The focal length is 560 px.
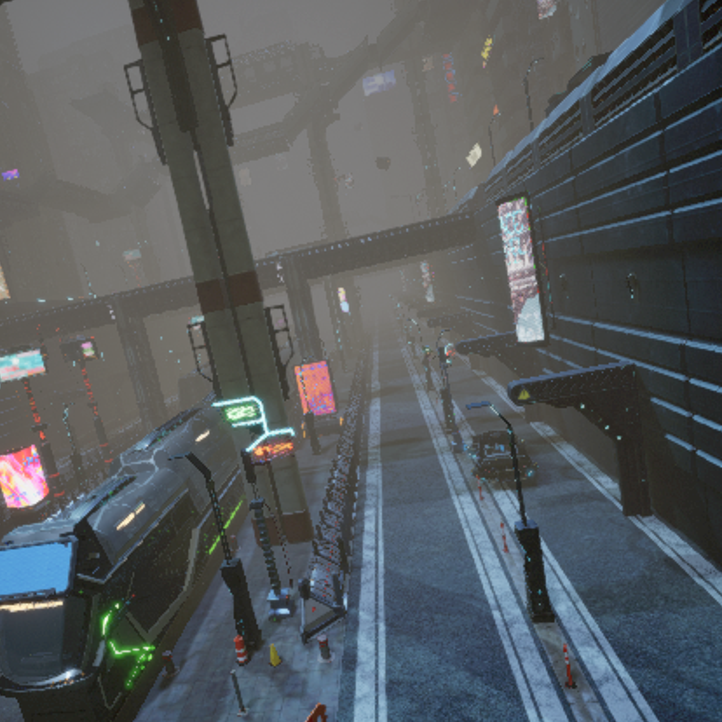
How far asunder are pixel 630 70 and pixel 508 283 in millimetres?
17745

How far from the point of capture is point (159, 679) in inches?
540

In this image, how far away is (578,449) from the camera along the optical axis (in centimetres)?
2574

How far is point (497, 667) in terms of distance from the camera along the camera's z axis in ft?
41.7

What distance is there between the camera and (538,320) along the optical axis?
27990 mm

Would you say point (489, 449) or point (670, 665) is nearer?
point (670, 665)

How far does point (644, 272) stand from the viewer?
55.6 ft

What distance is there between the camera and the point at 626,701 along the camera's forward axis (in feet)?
37.1

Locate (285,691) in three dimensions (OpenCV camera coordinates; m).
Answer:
(-1.84, 7.90, 12.71)

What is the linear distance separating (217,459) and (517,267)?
18.5 meters

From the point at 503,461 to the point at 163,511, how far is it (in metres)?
13.6

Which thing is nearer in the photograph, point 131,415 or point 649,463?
point 649,463

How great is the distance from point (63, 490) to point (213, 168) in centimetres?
2218

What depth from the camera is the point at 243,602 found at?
14214mm

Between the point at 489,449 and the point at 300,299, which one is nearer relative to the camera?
the point at 489,449

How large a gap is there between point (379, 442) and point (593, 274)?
50.9 ft

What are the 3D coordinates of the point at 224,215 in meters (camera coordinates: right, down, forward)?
(-4.81, -4.95, 19.06)

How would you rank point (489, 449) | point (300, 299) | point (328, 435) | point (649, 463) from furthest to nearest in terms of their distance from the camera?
point (300, 299) → point (328, 435) → point (489, 449) → point (649, 463)

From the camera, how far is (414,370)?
54101 millimetres

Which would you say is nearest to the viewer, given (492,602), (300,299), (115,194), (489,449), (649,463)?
(492,602)

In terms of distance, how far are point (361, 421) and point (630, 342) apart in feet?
68.4

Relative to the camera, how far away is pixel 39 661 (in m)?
11.6

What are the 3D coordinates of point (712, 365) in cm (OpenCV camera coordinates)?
(787, 18, 1392)
